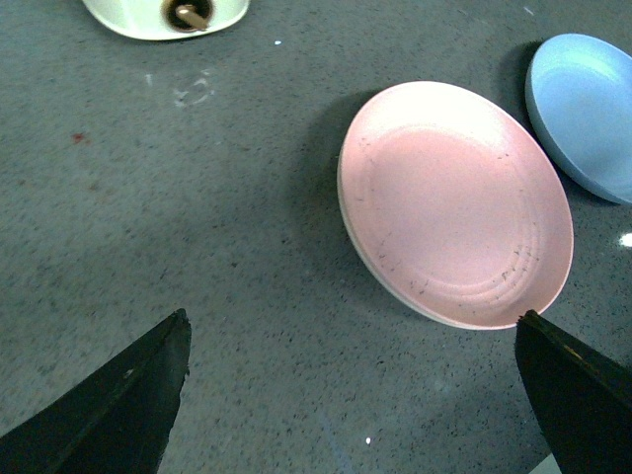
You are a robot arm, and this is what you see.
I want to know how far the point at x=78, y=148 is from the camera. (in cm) around 28 cm
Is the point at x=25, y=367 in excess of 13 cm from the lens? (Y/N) Y
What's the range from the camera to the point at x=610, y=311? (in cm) around 37 cm
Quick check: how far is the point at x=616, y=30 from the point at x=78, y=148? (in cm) around 66 cm
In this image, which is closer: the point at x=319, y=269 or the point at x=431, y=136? the point at x=319, y=269
